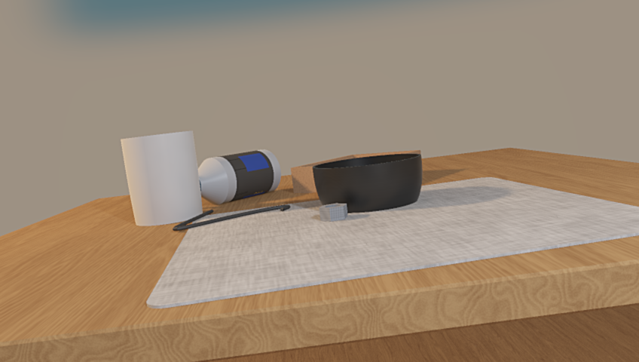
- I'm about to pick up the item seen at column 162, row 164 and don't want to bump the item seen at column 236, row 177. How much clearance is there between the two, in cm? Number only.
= 0.5
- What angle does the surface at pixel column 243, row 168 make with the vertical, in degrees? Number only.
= 23
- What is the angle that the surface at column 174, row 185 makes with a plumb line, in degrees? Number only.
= 1
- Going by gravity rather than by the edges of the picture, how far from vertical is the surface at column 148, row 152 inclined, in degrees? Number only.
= 0
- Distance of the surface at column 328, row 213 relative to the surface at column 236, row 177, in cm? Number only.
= 27.7
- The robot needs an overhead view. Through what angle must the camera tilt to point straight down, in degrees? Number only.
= 84
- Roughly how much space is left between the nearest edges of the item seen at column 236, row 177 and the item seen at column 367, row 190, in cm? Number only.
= 17.8
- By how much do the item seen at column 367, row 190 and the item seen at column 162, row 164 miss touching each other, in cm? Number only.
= 16.6
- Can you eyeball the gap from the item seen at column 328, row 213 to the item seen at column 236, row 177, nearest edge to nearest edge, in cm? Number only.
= 24.8
